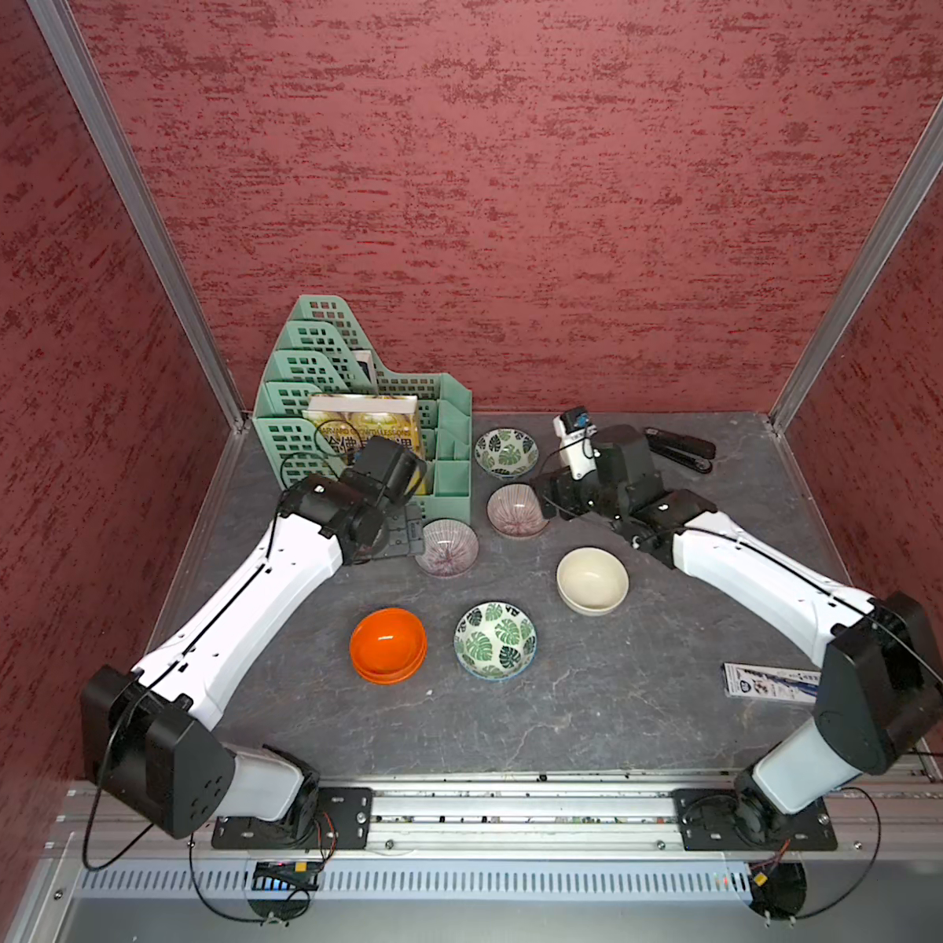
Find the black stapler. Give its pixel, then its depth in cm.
(694, 453), 112.7 cm
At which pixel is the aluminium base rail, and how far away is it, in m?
(416, 823), 0.764 m
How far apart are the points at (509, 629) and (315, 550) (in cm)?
48.0
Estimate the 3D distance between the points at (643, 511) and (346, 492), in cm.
32.6
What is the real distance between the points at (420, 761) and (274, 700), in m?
0.238
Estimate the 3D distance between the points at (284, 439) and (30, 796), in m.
0.547
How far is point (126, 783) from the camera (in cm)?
43.0
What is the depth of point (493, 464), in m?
1.136
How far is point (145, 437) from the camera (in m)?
0.944
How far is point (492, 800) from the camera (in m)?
0.787
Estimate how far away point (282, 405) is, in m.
0.926
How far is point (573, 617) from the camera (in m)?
0.936
